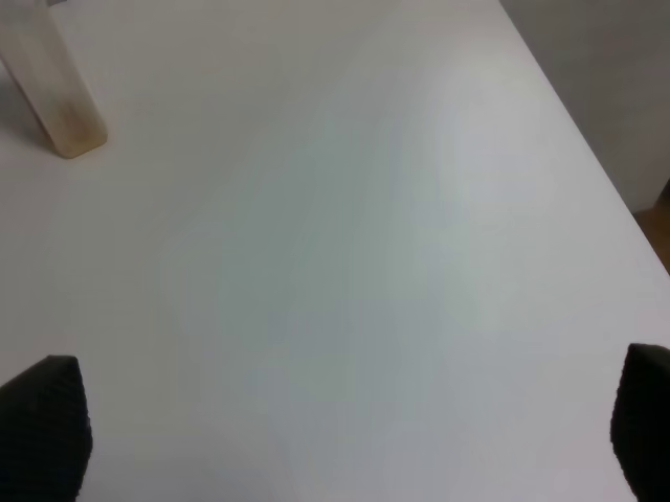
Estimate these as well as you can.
Along the camera's viewing axis, the spot at (584,453) is 322 mm out.
Of the pair the spot at (104,22) and the spot at (51,332), the one farther out is the spot at (104,22).
The camera's distance to the spot at (587,300) comes out to 382 mm.
Measured from the camera, the farther of the spot at (535,50) and the spot at (588,299) is the spot at (535,50).
